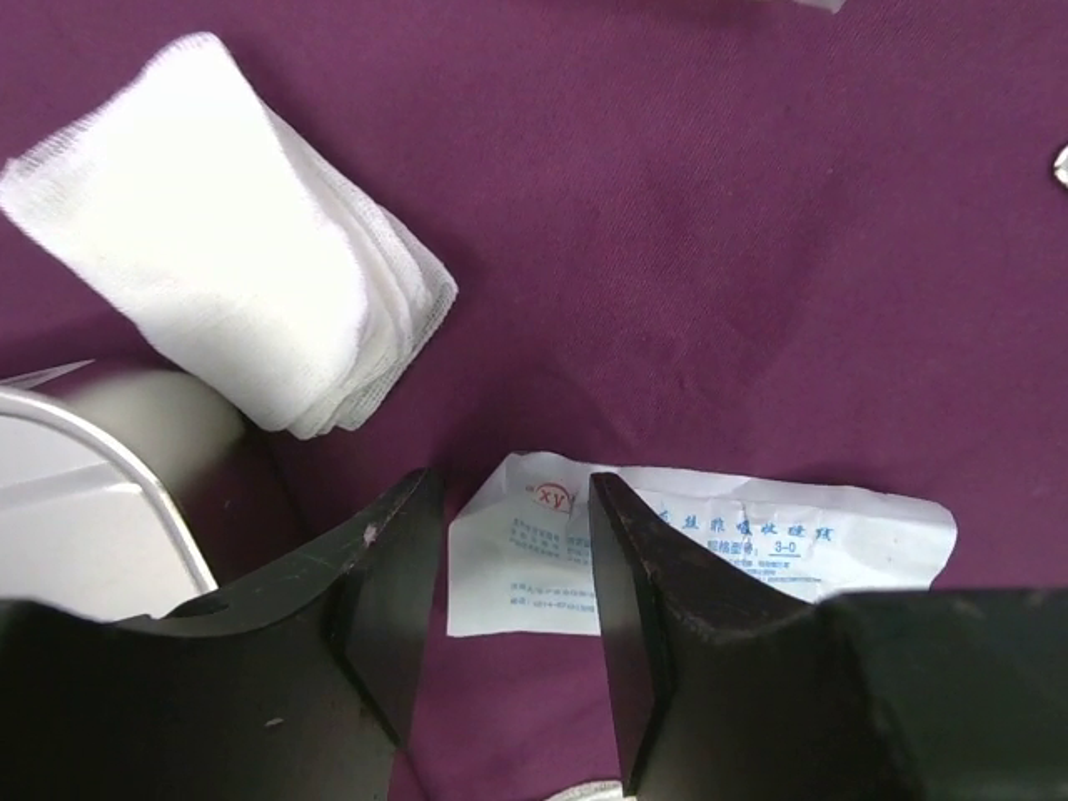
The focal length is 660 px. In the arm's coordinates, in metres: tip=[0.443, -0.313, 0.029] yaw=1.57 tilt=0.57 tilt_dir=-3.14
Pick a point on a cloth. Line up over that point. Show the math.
Cloth: pixel (191, 207)
Going straight down, the gripper lands at: (513, 480)
Offset right in the image ~ -0.057 m
Offset up in the image ~ 0.061 m
Image right, in the arm's axes = (cos(yaw), sin(yaw)) = (cos(1.57), sin(1.57)) = (0.001, 1.000)
Image up, in the arm's axes = (-sin(yaw), cos(yaw)) = (-1.000, 0.001)
Move = offset right * image right + offset up * image up = -0.057 * (0.001, 1.000) + 0.061 * (-1.000, 0.001) = (-0.061, -0.057) m
Goal = tip + move = (0.443, -0.313) + (-0.061, -0.057) = (0.382, -0.370) m
Length of the move = sqrt((-0.061)**2 + (-0.057)**2) = 0.083 m
Lined up already (within 0.02 m)? 0.083 >= 0.02, so no
